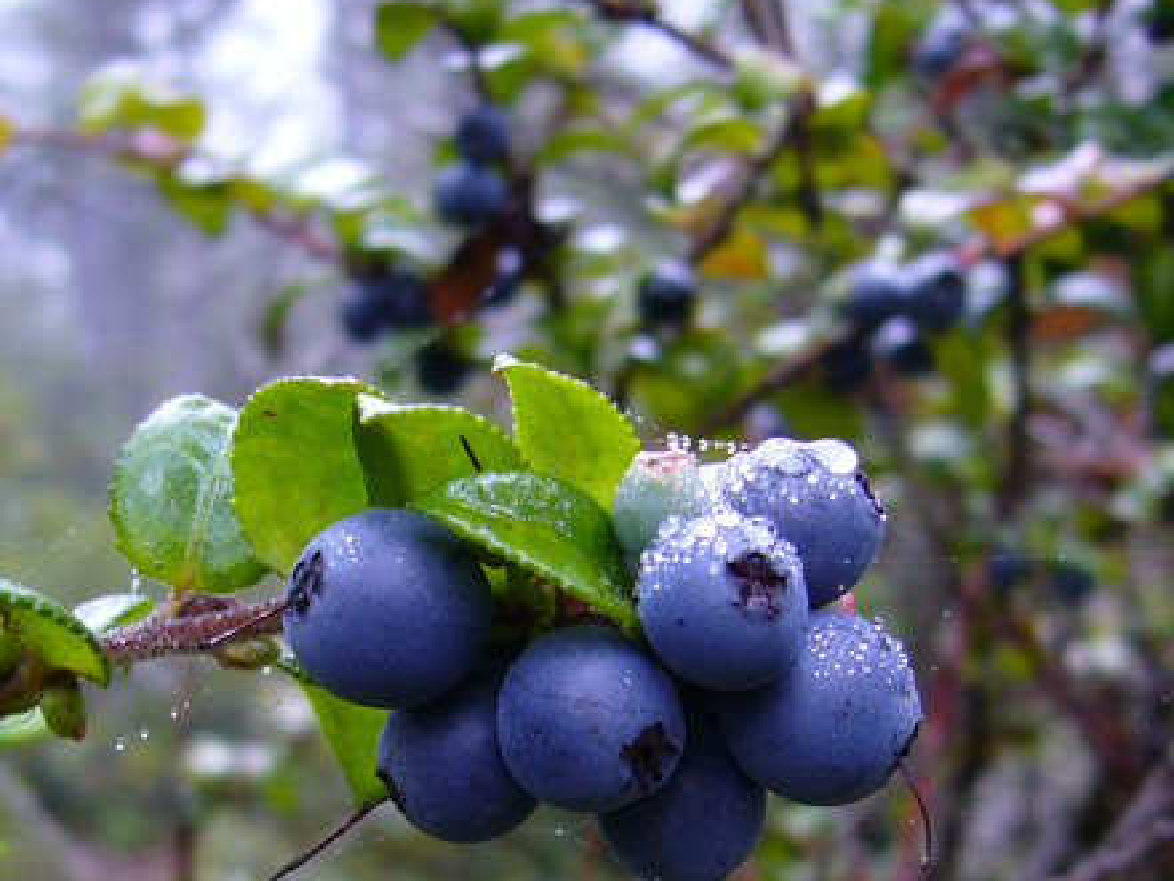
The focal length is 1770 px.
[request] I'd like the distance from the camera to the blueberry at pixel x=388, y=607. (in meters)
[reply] 0.07
